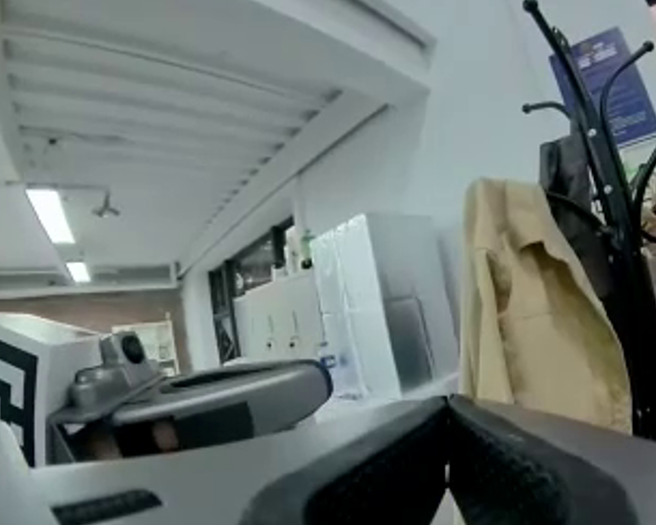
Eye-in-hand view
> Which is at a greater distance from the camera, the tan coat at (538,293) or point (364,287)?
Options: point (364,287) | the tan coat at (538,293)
point (364,287)
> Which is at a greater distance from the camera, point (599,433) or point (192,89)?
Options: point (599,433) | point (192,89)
point (192,89)
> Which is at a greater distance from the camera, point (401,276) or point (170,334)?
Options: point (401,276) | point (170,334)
point (170,334)
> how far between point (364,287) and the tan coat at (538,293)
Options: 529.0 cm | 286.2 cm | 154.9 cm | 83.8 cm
83.8 cm
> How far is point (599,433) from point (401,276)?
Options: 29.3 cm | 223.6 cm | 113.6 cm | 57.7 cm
113.6 cm
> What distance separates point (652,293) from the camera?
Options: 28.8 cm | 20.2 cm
28.8 cm
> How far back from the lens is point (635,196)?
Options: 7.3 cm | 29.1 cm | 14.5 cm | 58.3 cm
29.1 cm
